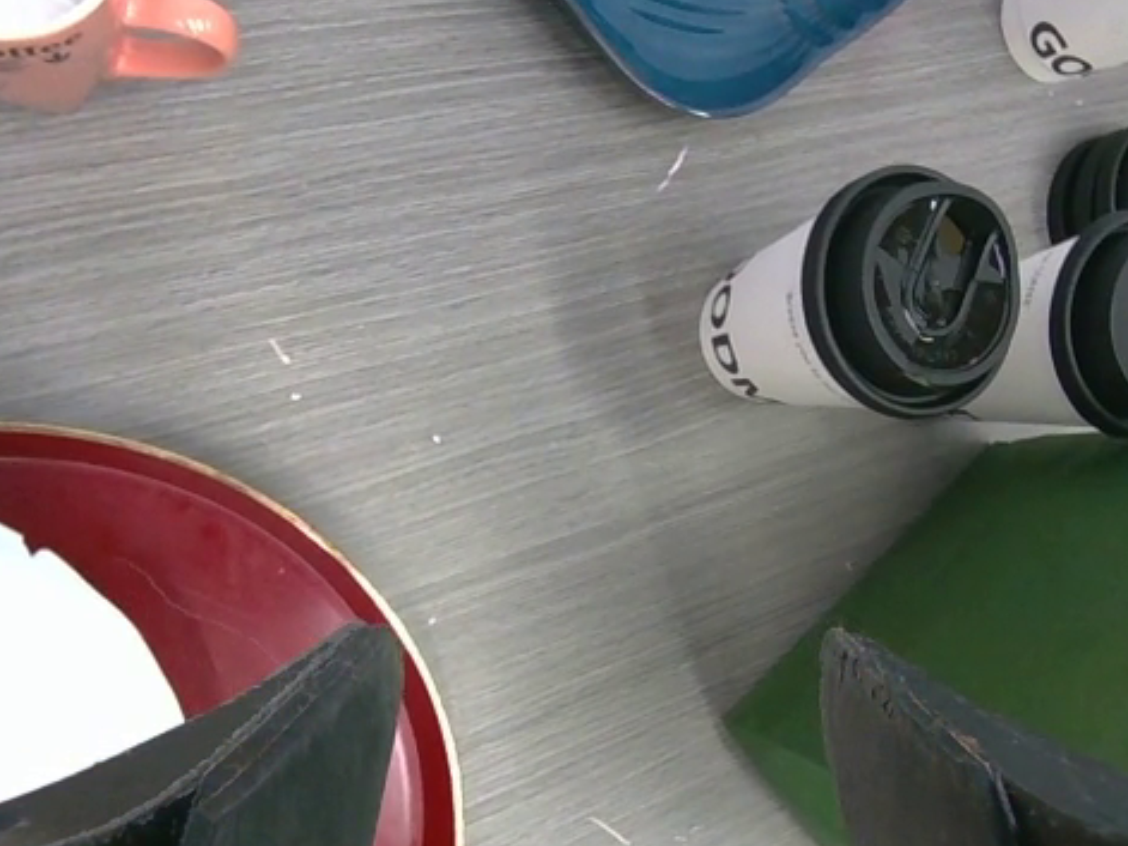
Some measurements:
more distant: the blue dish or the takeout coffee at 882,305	The blue dish.
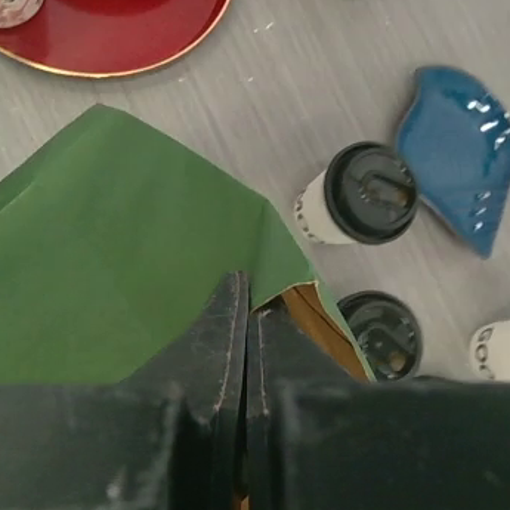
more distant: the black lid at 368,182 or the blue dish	The blue dish.
